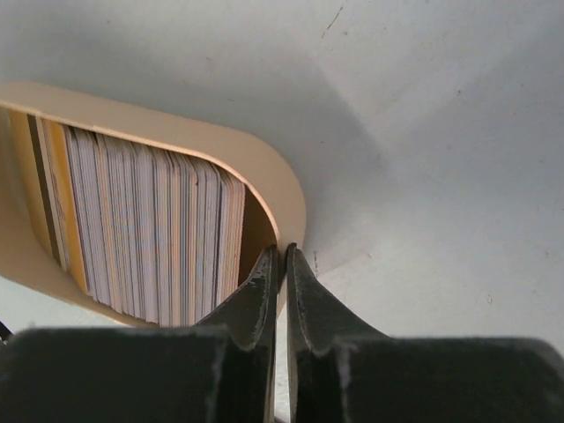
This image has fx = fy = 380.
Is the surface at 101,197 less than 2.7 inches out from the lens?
No.

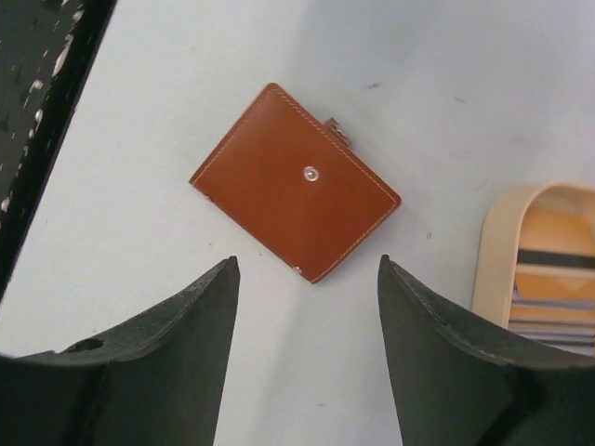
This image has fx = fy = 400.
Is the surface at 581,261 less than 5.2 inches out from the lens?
No.

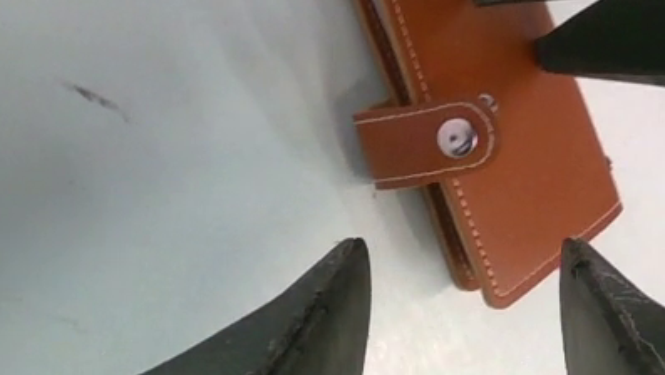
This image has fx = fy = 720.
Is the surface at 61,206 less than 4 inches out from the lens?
No.

